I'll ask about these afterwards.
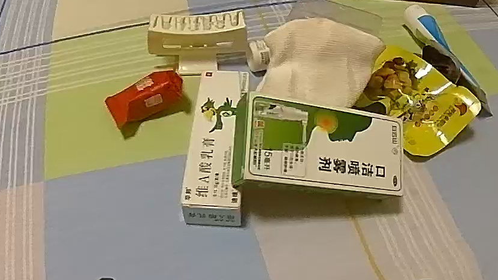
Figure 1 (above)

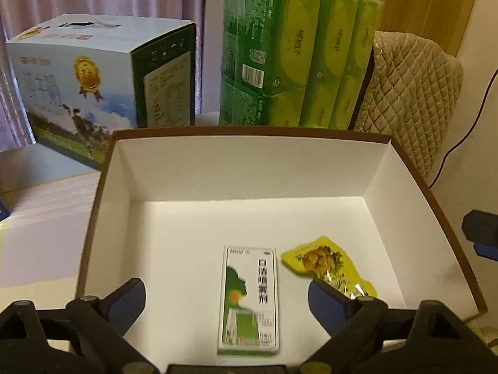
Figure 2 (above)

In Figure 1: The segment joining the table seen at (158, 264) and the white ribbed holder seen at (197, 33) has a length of 18.9 centimeters.
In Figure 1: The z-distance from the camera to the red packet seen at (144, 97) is 33.0 centimeters.
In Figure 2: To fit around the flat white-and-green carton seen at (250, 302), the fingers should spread 5.5 centimeters.
